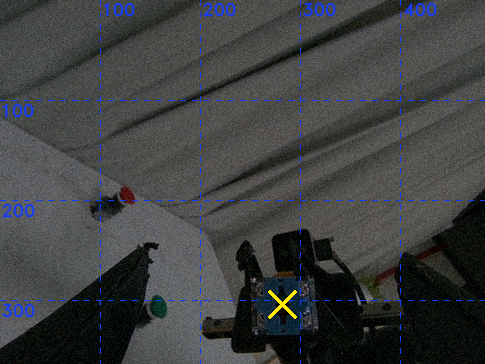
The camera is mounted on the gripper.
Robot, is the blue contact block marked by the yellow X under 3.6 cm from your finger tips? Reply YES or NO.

NO

